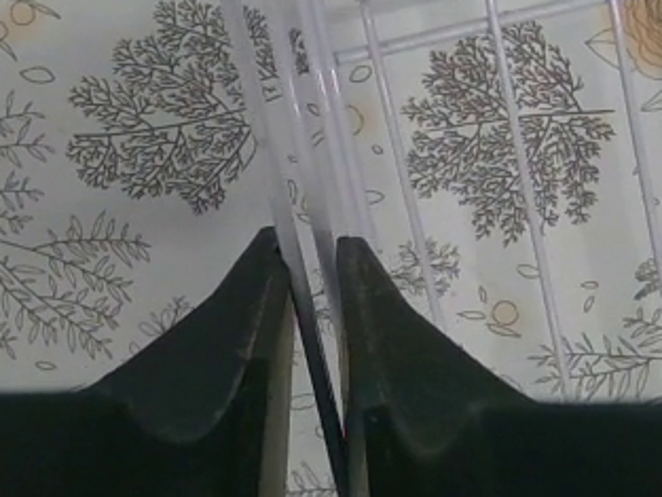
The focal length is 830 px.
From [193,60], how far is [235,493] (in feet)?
0.60

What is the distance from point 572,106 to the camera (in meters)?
0.23

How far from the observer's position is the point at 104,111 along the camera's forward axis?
23.1cm

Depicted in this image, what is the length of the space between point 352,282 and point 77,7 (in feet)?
0.48

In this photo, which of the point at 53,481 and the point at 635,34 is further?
the point at 635,34

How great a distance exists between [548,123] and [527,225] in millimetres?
30

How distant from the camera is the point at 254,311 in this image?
0.10 m

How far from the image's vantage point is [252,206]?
23.7cm

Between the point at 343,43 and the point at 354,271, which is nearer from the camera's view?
the point at 354,271

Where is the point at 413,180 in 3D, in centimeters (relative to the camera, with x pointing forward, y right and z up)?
(23.6, 2.3, 2.0)

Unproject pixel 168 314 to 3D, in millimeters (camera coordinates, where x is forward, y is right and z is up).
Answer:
(243, -47, -18)

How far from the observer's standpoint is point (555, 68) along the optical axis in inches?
9.06

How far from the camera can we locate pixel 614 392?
250 mm

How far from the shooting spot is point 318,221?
9.31 inches

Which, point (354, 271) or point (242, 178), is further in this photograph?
point (242, 178)

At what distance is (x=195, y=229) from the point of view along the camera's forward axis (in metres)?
0.24

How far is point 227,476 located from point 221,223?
0.599 ft

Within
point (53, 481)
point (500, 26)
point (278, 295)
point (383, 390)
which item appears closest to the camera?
point (53, 481)

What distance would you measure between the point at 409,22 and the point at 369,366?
0.517 feet

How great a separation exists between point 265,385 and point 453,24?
163 millimetres

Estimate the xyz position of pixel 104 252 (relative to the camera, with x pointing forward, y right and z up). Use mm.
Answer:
(239, -65, -1)

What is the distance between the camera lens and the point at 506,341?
246 mm

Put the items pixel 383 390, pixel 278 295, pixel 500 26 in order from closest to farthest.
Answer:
pixel 383 390, pixel 278 295, pixel 500 26
